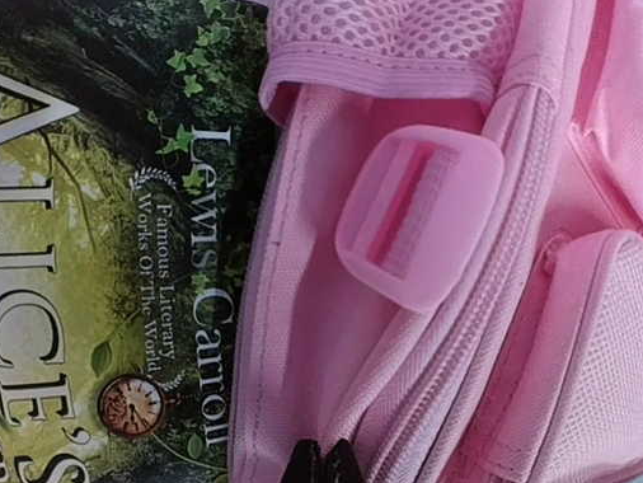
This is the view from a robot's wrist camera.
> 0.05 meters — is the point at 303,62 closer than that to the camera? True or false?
False
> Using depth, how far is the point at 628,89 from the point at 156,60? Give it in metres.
About 0.181 meters.
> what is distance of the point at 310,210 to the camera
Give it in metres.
It's roughly 0.098 meters from the lens.
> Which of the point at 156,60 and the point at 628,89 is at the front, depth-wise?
It's the point at 156,60.
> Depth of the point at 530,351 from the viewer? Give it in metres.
0.121 meters or so.
